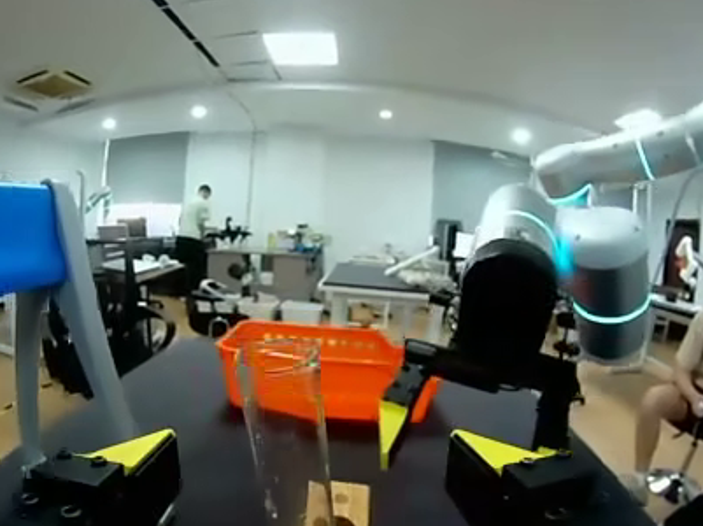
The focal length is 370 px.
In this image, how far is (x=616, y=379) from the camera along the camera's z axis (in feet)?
8.946

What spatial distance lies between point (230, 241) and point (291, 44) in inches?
101.07

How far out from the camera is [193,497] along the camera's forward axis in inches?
10.45

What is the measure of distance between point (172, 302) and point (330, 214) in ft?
8.069

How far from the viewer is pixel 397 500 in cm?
30.0

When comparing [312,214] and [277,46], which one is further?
[312,214]

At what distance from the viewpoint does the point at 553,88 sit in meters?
3.027

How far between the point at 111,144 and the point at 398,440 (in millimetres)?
6661

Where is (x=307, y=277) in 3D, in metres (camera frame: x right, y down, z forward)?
(-0.466, 0.159, 3.966)

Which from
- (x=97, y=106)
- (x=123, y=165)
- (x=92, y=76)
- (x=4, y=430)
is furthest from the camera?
(x=123, y=165)

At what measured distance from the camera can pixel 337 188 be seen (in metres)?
5.246

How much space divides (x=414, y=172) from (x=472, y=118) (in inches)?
53.95

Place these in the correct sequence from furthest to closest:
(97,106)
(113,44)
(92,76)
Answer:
(97,106) > (92,76) > (113,44)

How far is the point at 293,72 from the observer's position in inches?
135.56

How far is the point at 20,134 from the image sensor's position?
3.183 metres

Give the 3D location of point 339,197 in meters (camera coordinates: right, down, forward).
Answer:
(-0.163, -0.936, 5.252)

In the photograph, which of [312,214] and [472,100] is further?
[312,214]

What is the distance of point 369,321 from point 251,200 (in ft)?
8.758

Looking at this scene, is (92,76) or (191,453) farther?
(92,76)

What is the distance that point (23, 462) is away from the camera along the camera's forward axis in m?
0.208

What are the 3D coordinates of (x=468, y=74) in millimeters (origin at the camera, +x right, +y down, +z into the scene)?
(1169, -1840, 3170)

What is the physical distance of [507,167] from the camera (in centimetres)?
538.5

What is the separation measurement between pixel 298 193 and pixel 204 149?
5.371ft
